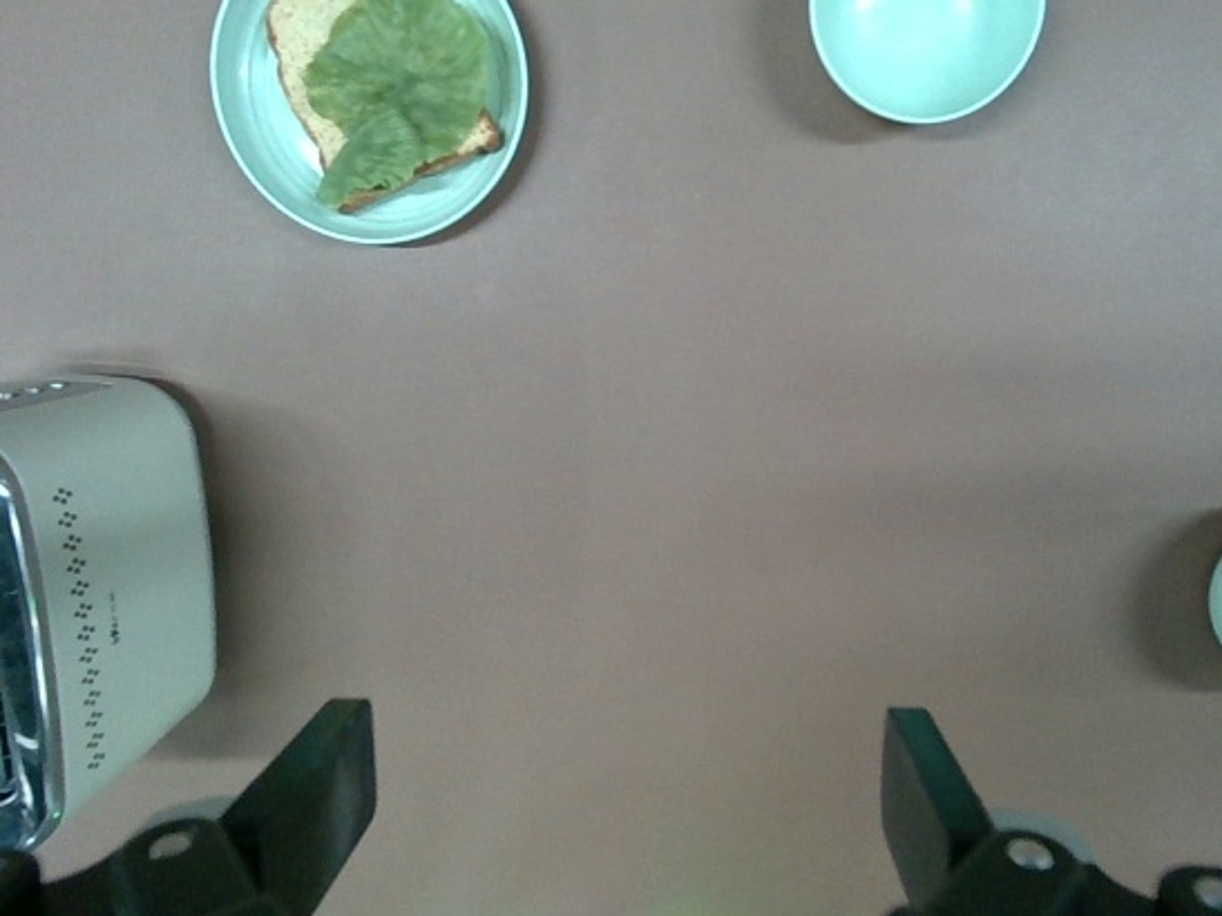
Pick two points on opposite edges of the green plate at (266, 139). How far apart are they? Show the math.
True size ~ 19.9 cm
Opposite edges: (211, 75), (528, 75)
Size in pixels = 528 - 211 = 317 px
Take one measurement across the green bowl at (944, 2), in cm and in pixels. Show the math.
True size ~ 13.6 cm
Opposite edges: (809, 2), (1044, 2)
Size in pixels = 1044 - 809 = 235 px
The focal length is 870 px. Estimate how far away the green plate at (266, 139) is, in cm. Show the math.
Depth = focal length * true size / size in pixels = 870 * 19.9 / 317 = 54.6 cm
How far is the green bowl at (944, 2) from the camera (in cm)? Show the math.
Depth = focal length * true size / size in pixels = 870 * 13.6 / 235 = 50.3 cm
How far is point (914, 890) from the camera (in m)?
0.127
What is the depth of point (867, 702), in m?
0.632
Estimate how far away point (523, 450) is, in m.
0.600
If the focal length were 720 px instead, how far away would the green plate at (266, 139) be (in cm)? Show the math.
Depth = focal length * true size / size in pixels = 720 * 19.9 / 317 = 45.2 cm
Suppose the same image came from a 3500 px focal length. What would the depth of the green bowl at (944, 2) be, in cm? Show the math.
Depth = focal length * true size / size in pixels = 3500 * 13.6 / 235 = 202.6 cm
